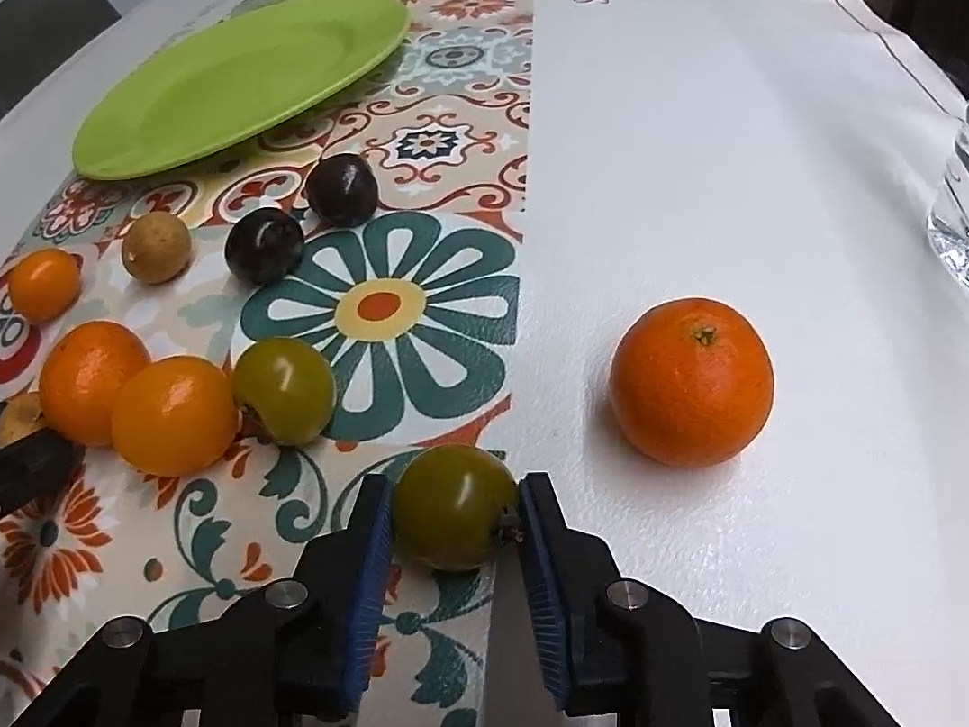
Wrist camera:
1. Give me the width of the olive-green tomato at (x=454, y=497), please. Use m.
0.024
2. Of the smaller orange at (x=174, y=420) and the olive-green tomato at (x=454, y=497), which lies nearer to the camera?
olive-green tomato
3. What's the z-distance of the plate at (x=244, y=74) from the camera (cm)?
30.5
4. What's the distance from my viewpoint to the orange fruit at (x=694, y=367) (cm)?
11.2
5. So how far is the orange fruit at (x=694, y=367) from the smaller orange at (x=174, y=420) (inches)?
5.0
